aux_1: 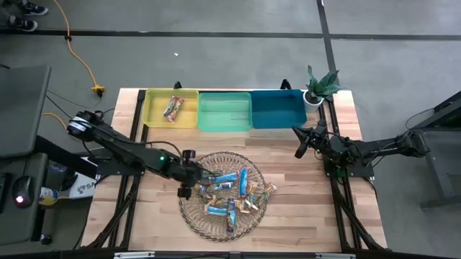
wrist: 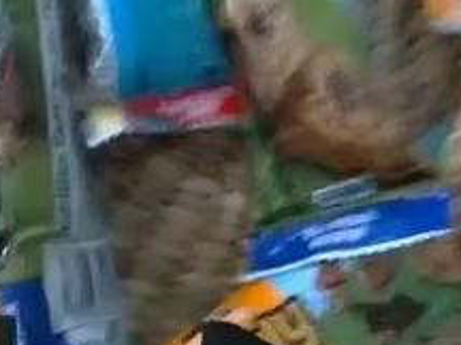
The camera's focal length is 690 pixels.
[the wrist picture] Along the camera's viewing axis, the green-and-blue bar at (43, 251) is 6 inches out.
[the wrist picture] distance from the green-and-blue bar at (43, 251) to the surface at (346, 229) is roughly 3 inches
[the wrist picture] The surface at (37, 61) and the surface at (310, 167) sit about 3 inches from each other.
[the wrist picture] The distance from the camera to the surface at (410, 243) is 6 inches.
